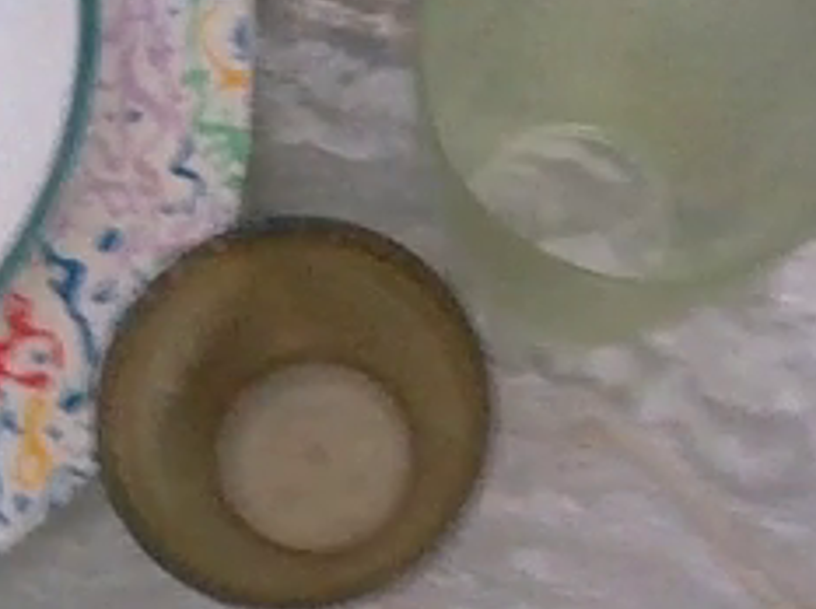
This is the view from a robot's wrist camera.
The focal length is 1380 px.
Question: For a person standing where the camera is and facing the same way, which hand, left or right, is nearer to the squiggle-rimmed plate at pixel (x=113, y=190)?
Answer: left

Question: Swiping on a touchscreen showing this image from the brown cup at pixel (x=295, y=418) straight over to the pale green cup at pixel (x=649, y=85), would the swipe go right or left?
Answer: right

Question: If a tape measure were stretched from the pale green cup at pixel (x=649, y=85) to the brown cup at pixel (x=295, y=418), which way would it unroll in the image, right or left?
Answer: left

